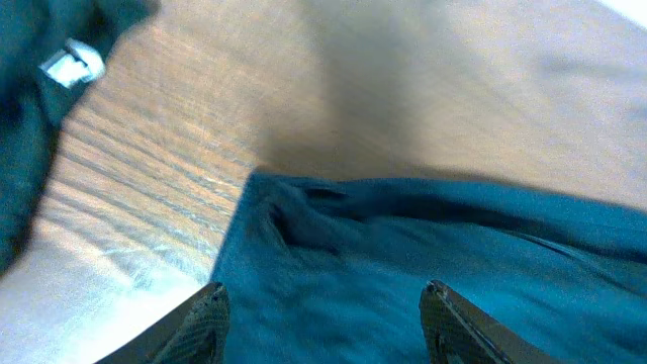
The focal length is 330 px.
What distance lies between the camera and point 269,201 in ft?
0.638

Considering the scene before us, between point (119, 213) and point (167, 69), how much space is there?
8.7 centimetres

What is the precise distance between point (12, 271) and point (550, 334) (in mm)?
318

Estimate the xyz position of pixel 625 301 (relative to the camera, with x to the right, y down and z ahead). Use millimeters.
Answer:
(209, 83, 228)

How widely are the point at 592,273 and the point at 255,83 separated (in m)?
0.263

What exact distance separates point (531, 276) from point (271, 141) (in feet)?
0.629

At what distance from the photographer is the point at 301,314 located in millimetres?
187

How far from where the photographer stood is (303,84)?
8.21 inches

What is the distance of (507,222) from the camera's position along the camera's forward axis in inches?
8.68

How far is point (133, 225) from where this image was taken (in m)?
0.177

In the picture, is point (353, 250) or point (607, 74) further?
point (607, 74)

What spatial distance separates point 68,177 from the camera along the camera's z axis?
0.569 ft

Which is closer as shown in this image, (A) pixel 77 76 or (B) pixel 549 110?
(A) pixel 77 76

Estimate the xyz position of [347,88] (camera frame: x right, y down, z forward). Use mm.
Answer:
(13, -62, 215)

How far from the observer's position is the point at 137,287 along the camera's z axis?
174mm

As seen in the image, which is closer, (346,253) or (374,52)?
(346,253)

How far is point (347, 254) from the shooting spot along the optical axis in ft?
0.637

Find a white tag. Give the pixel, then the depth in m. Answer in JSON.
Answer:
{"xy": [74, 65], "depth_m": 0.175}
